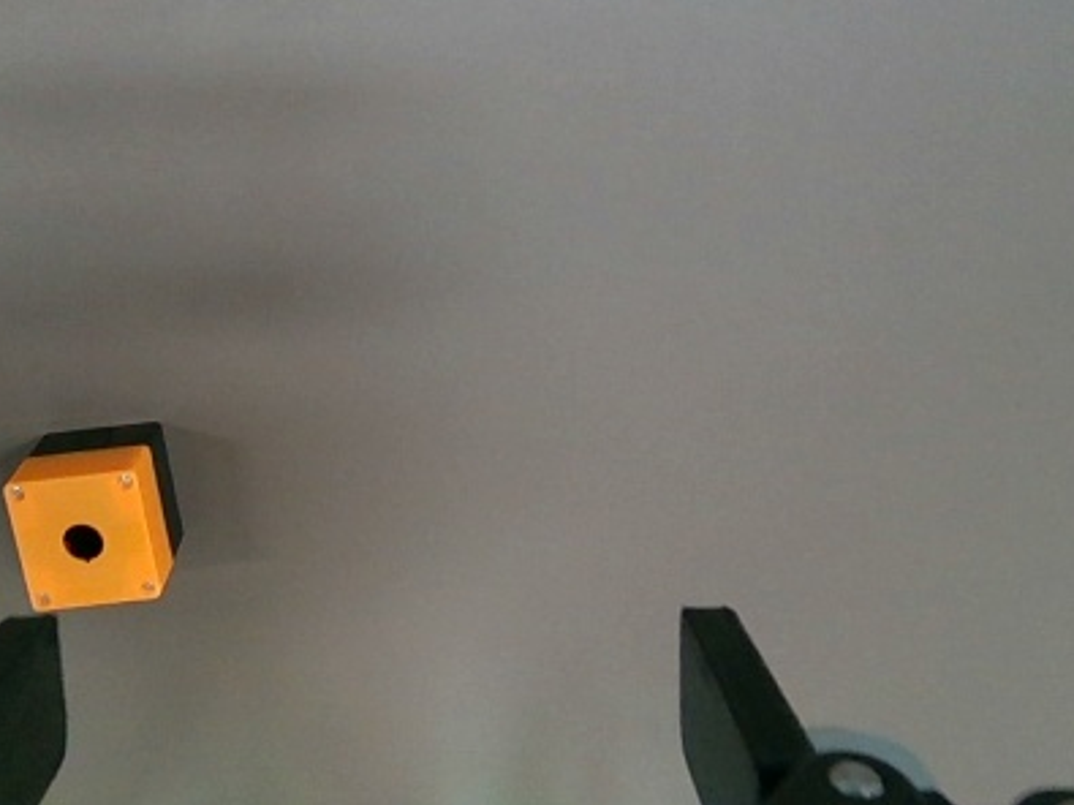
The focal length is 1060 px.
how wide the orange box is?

0.089 meters

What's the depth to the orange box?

0.563 meters

